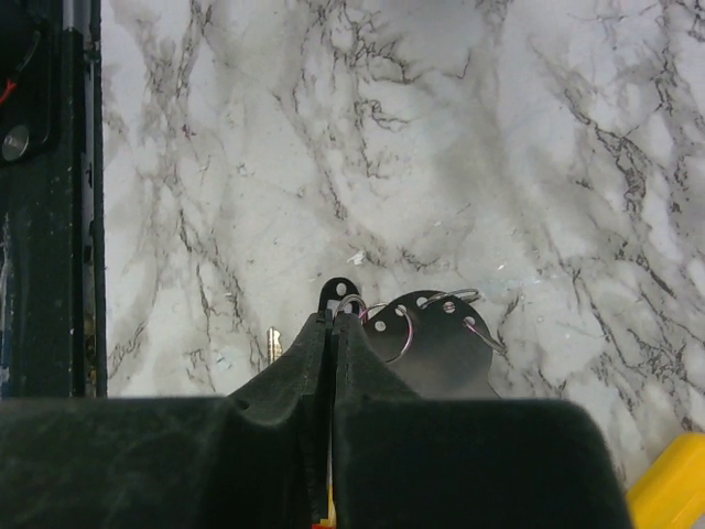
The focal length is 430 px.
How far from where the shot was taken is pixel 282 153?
254mm

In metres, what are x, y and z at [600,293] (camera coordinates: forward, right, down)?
(0.182, 0.104, 0.011)

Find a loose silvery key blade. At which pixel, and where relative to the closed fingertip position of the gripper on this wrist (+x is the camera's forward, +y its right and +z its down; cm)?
(272, 344), offset (8.2, -3.9, 2.2)

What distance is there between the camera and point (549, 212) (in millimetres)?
196

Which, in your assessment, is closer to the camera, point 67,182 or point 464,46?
point 464,46

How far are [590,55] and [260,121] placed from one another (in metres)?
0.182

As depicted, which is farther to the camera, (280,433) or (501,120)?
(501,120)

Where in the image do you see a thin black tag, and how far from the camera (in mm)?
[338, 292], 224 mm

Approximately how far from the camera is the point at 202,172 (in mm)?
274

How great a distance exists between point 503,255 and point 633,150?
72mm

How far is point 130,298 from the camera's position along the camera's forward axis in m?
0.274

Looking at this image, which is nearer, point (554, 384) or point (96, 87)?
point (554, 384)

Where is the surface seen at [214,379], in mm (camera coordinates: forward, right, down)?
(240, -79, 62)

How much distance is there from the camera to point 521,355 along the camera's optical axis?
18.8 centimetres

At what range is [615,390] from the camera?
0.173 meters

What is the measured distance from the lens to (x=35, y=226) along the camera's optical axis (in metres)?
0.321

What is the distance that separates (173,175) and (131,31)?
14.1 cm

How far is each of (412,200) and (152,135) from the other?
0.639 ft

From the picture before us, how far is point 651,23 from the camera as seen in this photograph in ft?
0.645
